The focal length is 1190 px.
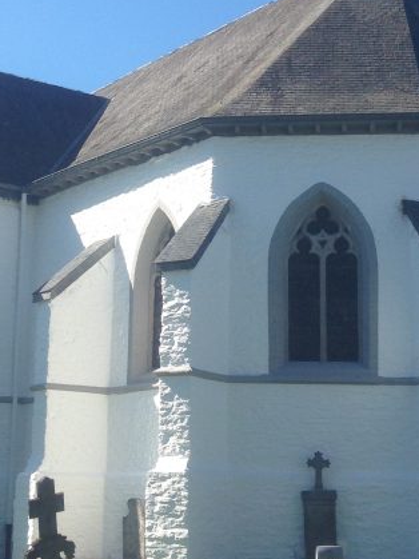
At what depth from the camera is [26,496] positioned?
20.0 m

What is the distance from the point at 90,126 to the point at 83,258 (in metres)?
6.81

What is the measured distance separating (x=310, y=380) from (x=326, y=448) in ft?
3.31

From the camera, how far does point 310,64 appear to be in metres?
19.5

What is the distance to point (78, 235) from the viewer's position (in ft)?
74.8

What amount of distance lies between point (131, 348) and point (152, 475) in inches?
140

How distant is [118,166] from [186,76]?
3.16 metres

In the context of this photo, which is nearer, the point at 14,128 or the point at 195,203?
the point at 195,203

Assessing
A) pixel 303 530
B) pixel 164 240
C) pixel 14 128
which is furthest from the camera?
pixel 14 128

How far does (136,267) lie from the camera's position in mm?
20802

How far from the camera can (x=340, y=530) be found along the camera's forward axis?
17477 millimetres

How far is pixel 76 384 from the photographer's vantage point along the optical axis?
20.4 metres

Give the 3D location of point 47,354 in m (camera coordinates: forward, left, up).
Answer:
(20.41, 2.75, -1.25)

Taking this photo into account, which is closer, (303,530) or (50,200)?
(303,530)

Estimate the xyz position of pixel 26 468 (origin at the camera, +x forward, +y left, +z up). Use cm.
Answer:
(2025, 306, -314)

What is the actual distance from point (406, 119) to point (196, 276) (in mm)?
4014

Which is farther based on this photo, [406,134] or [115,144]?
[115,144]

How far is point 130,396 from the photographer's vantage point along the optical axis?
66.3 feet

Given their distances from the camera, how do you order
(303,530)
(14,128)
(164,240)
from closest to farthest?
(303,530)
(164,240)
(14,128)

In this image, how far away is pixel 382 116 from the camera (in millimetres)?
18044

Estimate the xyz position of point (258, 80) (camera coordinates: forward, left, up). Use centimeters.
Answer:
(1924, -80, 325)

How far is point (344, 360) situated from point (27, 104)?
39.7 ft

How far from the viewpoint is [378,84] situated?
61.7ft
